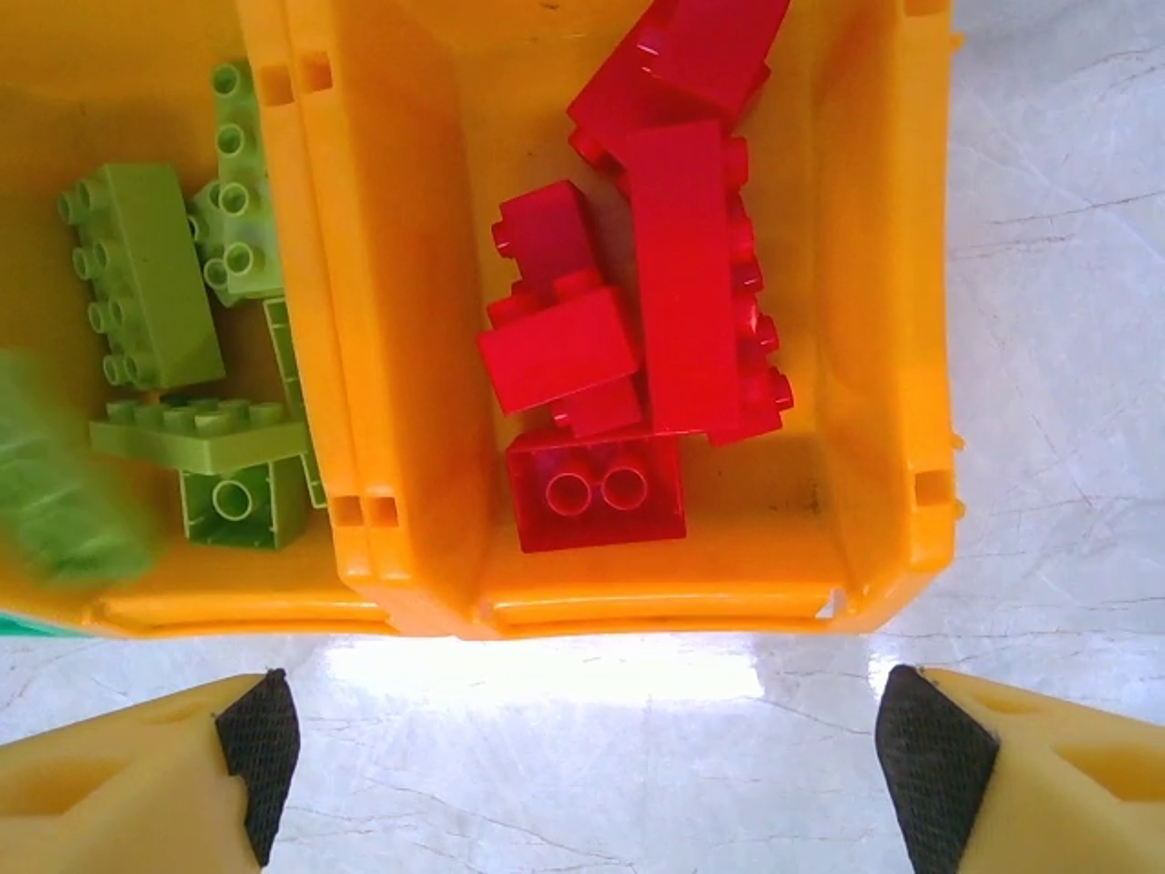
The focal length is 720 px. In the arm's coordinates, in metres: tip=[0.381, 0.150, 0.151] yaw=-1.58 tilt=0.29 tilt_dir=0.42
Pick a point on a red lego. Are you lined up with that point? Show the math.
Red lego: pixel (612, 490)
Spot straight below the gripper: (633, 487)
Gap right in the image ≈ -0.006 m
Gap up in the image ≈ -0.002 m
Image right, in the arm's axes = (cos(yaw), sin(yaw)) = (cos(-1.58), sin(-1.58)) = (-0.009, -1.000)
Image up, in the arm's axes = (-sin(yaw), cos(yaw)) = (1.000, -0.009)
Move = gap right · image right + gap up · image up = -0.006 · (-0.009, -1.000) + (-0.002) · (1.000, -0.009) = (-0.002, 0.006) m
Target = tip + move = (0.381, 0.150) + (-0.002, 0.006) = (0.379, 0.156) m
Length of the move = √((-0.002)² + 0.006²) = 0.006 m
Lined up (within 0.02 m)? 0.006 < 0.02, so yes
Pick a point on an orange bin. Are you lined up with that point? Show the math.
Orange bin: pixel (414, 113)
Spot straight below the gripper: (633, 487)
Gap right in the image ≈ -0.051 m
Gap up in the image ≈ 0.097 m
Image right, in the arm's axes = (cos(yaw), sin(yaw)) = (cos(-1.58), sin(-1.58)) = (-0.009, -1.000)
Image up, in the arm's axes = (-sin(yaw), cos(yaw)) = (1.000, -0.009)
Move = gap right · image right + gap up · image up = -0.051 · (-0.009, -1.000) + 0.097 · (1.000, -0.009) = (0.097, 0.050) m
Target = tip + move = (0.381, 0.150) + (0.097, 0.050) = (0.478, 0.200) m
Length of the move = √(0.097² + 0.050²) = 0.109 m
Lined up (within 0.02 m)? 0.109 ≥ 0.02, so no
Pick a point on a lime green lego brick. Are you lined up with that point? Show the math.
Lime green lego brick: pixel (135, 255)
Spot straight below the gripper: (633, 487)
Gap right in the image ≈ -0.139 m
Gap up in the image ≈ 0.067 m
Image right, in the arm's axes = (cos(yaw), sin(yaw)) = (cos(-1.58), sin(-1.58)) = (-0.009, -1.000)
Image up, in the arm's axes = (-sin(yaw), cos(yaw)) = (1.000, -0.009)
Move = gap right · image right + gap up · image up = -0.139 · (-0.009, -1.000) + 0.067 · (1.000, -0.009) = (0.068, 0.138) m
Target = tip + move = (0.381, 0.150) + (0.068, 0.138) = (0.449, 0.288) m
Length of the move = √(0.068² + 0.138²) = 0.154 m
Lined up (within 0.02 m)? 0.154 ≥ 0.02, so no
